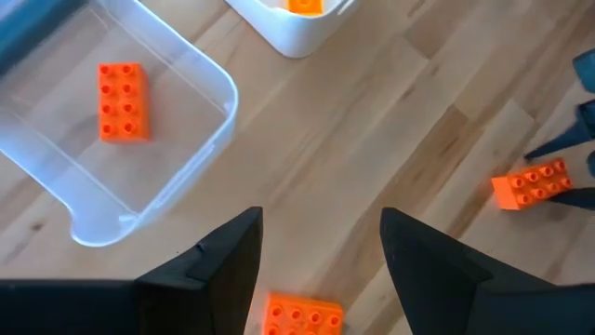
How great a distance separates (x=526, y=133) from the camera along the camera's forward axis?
30.2cm

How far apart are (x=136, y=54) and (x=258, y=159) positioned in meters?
0.145

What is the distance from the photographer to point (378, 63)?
11.49 inches

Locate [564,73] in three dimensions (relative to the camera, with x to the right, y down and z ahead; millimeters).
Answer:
(279, -102, 314)

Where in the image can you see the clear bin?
(200, 140)

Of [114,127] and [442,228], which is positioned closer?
[114,127]

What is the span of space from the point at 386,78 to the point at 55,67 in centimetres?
29.8

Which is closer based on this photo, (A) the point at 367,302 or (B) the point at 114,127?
(B) the point at 114,127

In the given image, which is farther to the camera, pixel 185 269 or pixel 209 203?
pixel 209 203

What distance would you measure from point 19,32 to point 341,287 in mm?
341

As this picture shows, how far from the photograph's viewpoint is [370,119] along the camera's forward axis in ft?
0.933

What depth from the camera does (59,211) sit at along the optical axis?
24.8 cm

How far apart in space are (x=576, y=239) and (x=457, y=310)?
334 millimetres

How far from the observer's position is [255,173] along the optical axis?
26.8cm

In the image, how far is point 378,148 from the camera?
28.2cm

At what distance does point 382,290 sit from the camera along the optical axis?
0.268 metres

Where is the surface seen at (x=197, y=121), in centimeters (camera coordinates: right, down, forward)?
(-9.1, -4.4, 26.7)

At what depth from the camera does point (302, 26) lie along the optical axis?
0.716 feet
